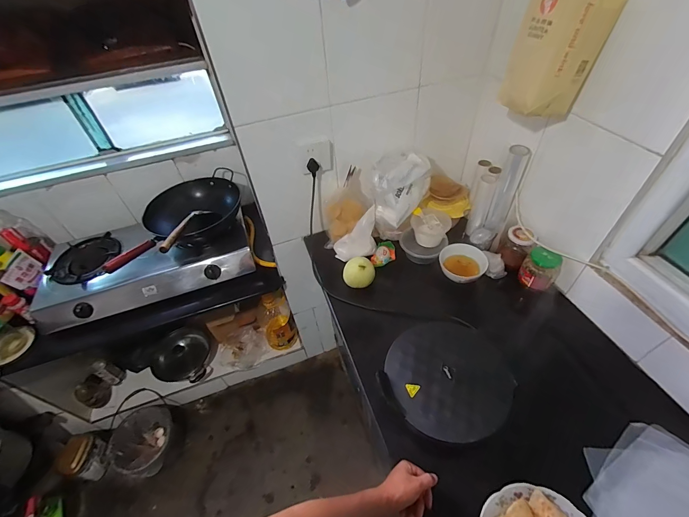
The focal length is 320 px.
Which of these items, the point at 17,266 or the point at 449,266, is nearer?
the point at 449,266

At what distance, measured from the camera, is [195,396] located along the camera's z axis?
160.8cm

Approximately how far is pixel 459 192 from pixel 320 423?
1176 mm

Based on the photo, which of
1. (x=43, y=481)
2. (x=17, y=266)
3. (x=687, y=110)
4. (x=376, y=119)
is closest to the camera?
(x=687, y=110)

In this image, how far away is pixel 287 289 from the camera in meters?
1.29

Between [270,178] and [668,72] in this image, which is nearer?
[668,72]

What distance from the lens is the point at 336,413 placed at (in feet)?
4.93

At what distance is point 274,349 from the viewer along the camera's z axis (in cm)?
161.4

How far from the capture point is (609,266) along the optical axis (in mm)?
744

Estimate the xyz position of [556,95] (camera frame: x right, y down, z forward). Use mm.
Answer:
(424, -326, 646)

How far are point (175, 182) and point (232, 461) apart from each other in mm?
1251

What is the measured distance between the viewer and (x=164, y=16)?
1323 mm

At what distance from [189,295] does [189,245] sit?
0.19m

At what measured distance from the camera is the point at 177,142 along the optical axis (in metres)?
1.38

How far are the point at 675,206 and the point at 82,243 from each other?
186.6 centimetres

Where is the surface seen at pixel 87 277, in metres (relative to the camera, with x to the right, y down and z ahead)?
(-0.947, 0.071, 1.188)

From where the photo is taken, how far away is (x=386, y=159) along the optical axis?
0.92m

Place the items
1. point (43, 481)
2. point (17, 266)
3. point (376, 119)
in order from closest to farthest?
point (376, 119) < point (17, 266) < point (43, 481)

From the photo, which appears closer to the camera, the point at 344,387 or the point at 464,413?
the point at 464,413

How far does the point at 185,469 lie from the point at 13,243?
3.851ft

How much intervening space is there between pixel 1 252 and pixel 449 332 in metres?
1.65

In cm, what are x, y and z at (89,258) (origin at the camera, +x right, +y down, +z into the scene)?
(-100.3, -0.1, 127.1)

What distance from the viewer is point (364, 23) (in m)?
0.74
